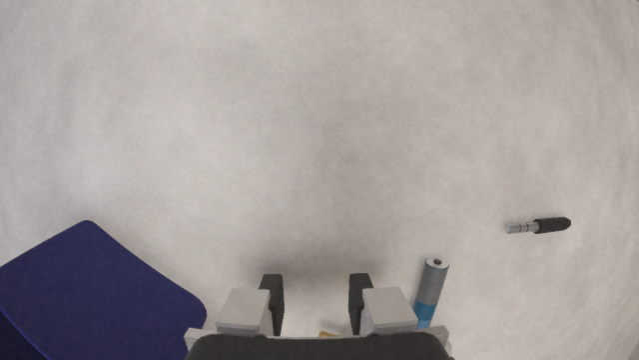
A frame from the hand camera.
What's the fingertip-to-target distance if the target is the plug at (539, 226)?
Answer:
Approximately 15.0 cm.
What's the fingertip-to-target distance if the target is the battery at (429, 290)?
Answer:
Approximately 6.3 cm.
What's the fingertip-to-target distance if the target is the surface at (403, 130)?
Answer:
Approximately 9.0 cm.
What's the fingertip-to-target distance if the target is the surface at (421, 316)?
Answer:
Approximately 6.6 cm.
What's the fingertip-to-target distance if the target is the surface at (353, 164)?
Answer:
Approximately 6.5 cm.
